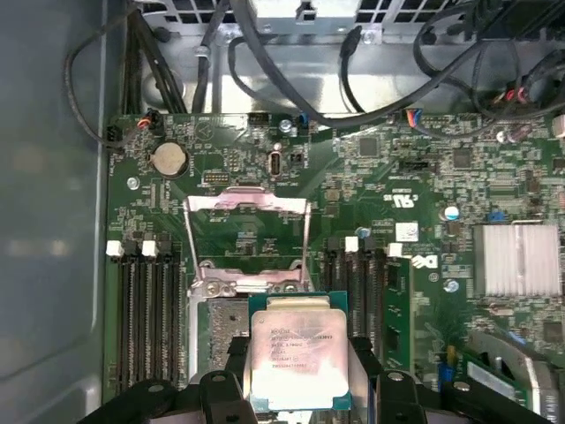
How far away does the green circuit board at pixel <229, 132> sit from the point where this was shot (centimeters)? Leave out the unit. 21.9
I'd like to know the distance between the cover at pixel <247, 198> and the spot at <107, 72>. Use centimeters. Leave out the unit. 11.9
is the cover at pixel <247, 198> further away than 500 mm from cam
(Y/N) N
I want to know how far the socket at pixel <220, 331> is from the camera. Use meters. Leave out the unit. 0.207
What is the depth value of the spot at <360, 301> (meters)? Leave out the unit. 0.208
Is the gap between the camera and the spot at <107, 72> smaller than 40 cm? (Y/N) Y
